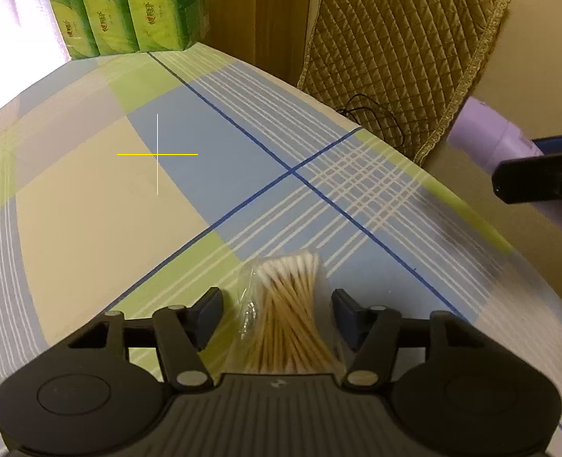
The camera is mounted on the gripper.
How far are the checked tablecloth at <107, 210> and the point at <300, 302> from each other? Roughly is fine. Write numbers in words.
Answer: sixteen centimetres
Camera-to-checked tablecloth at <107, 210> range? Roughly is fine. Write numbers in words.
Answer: twenty centimetres
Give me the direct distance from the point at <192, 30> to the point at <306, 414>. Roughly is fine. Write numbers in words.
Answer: forty-three centimetres
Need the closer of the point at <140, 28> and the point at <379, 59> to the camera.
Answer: the point at <140, 28>
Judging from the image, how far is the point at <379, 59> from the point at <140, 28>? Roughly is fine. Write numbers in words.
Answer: fifty-one centimetres
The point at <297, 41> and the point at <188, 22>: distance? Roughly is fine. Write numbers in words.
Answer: fifty-five centimetres
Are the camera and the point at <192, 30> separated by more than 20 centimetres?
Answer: yes
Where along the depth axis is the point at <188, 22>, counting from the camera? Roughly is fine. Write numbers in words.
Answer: thirty-one centimetres
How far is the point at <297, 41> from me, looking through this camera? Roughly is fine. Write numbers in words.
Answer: seventy-four centimetres
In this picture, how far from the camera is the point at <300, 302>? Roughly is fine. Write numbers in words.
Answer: fifteen centimetres
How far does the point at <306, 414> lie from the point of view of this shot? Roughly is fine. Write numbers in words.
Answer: five centimetres
